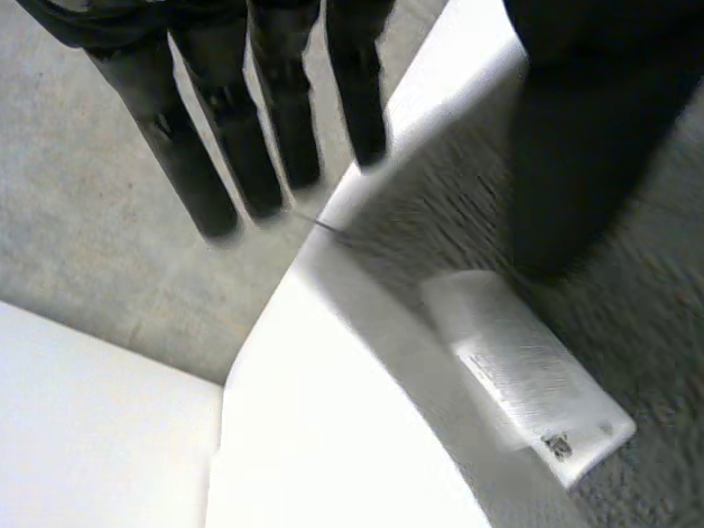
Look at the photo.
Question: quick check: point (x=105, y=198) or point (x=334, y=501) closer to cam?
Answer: point (x=334, y=501)

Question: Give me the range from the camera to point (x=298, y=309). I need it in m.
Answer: 0.468 meters

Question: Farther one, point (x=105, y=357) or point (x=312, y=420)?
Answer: point (x=105, y=357)

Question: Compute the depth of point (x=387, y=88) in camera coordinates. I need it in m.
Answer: 0.562 meters

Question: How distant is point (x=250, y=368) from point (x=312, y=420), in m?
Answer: 0.239 meters

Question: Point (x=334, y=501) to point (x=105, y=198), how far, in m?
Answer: 0.459 meters

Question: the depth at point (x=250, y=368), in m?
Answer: 0.529 meters

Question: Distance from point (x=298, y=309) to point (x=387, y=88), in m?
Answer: 0.307 meters

